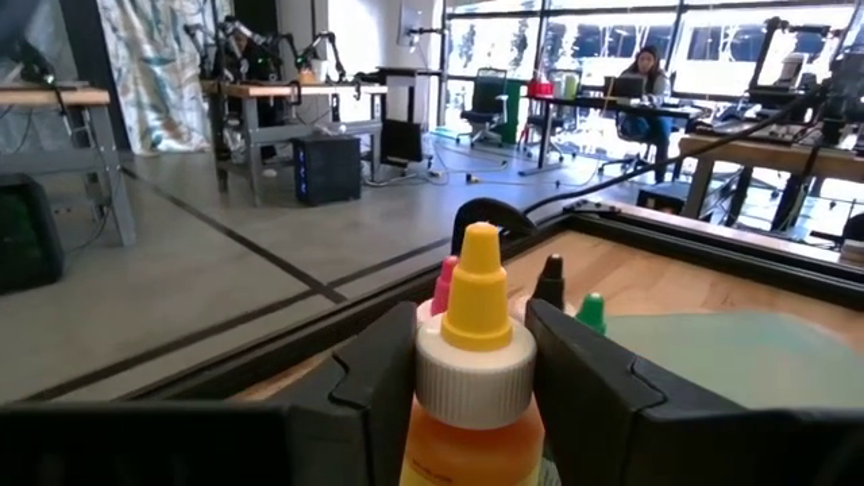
Operator: Give your best guess for how wide the yellow nozzle at (x=475, y=323) is.
Robot: around 11 mm
Operator: What's the physical length of the yellow nozzle at (x=475, y=323)?
Robot: around 26 mm
Operator: What is the true 3D distance from the yellow bottle at (x=475, y=429) to the yellow nozzle at (x=475, y=323)?
Robot: around 21 mm
